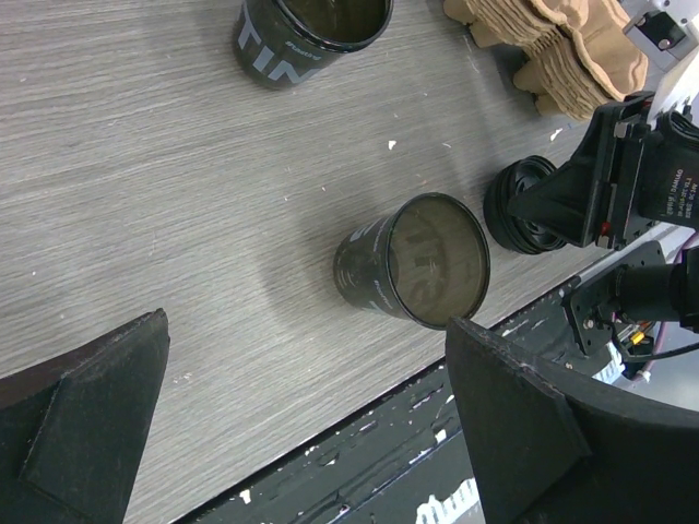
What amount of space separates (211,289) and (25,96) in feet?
0.539

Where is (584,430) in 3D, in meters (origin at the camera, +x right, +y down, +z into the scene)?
(0.036, 0.026, 0.076)

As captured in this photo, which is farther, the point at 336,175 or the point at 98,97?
the point at 336,175

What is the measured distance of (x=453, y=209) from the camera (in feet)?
1.055

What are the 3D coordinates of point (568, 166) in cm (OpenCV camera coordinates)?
(15.9, -7.0, 35.6)

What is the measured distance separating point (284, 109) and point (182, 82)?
7.8 cm

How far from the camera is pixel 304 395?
13.82 inches

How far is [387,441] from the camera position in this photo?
0.386m

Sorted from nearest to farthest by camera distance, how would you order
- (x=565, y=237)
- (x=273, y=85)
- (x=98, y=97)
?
(x=98, y=97), (x=273, y=85), (x=565, y=237)

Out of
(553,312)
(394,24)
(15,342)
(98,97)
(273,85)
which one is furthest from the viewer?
(553,312)

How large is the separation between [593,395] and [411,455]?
34.2 cm

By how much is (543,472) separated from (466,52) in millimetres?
467

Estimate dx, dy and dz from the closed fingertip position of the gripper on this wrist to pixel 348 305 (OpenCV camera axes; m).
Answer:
(0.013, 0.016, 0.230)

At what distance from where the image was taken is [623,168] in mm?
320

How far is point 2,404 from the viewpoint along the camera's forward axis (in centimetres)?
7.0

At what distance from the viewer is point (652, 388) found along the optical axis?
59.5 cm

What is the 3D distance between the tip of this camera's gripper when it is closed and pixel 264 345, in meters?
0.200

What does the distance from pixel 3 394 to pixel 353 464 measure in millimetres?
328

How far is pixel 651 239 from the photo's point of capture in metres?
0.631

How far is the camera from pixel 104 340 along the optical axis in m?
0.109

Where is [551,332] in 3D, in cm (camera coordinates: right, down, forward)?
(20.9, 7.4, 50.7)

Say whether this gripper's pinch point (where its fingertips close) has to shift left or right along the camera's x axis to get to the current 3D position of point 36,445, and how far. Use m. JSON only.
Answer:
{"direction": "left", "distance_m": 0.038}

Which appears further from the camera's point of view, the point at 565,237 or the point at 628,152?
the point at 565,237

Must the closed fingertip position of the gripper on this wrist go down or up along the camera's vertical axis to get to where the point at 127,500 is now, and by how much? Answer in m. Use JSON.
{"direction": "down", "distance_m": 0.041}

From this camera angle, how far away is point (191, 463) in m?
0.304

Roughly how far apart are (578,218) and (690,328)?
225 mm

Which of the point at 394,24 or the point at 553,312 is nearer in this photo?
the point at 394,24
